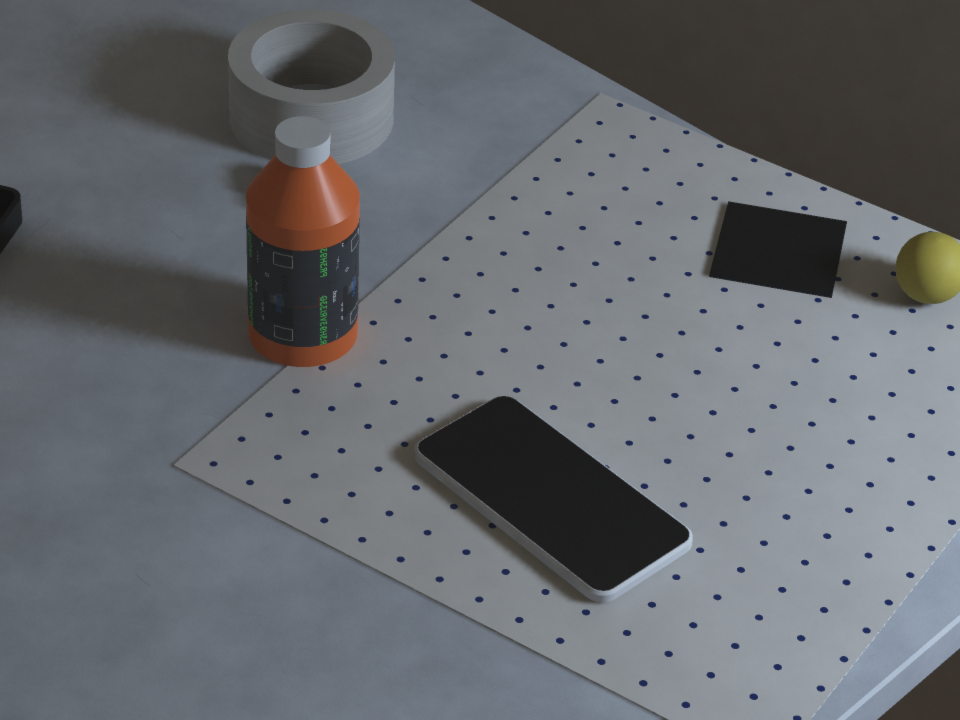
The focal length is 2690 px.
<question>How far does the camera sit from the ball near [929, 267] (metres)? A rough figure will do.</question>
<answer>about 1.6 metres</answer>
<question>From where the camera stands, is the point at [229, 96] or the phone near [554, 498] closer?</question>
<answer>the phone near [554, 498]</answer>
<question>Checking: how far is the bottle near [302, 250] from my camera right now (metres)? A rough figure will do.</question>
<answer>about 1.5 metres</answer>
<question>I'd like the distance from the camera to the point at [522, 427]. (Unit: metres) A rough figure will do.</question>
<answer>about 1.5 metres</answer>
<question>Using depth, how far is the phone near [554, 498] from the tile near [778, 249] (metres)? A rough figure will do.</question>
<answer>about 0.3 metres</answer>
